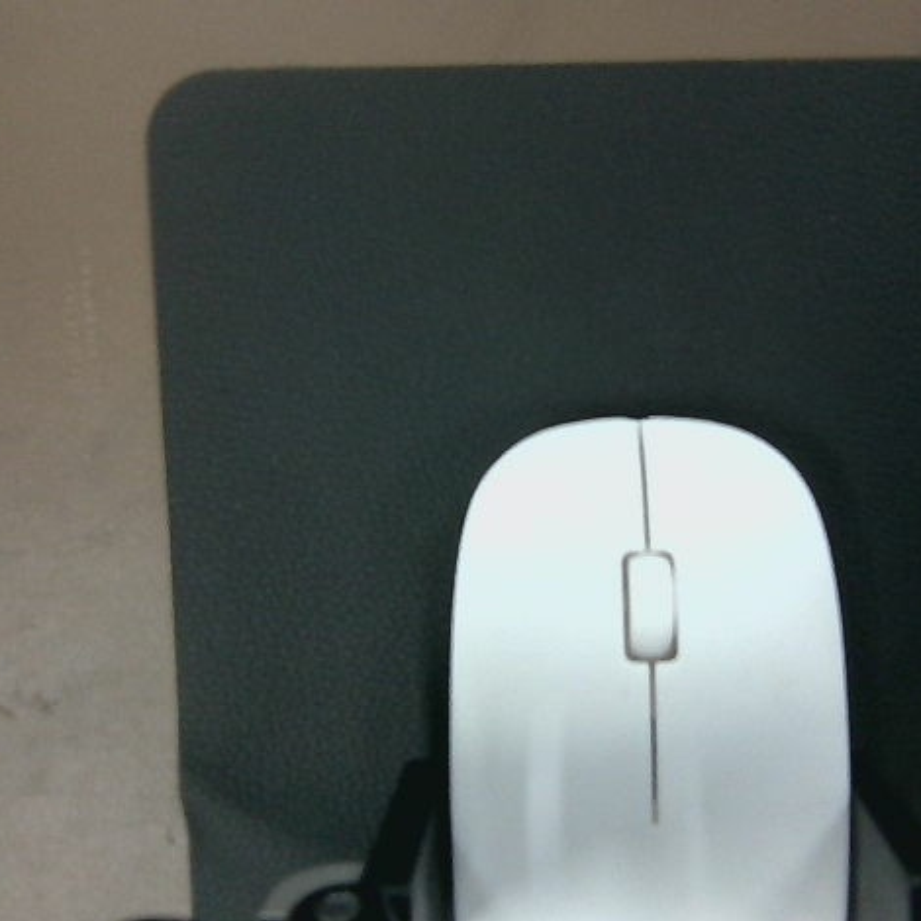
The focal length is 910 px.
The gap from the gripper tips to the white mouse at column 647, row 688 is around 1.6in.
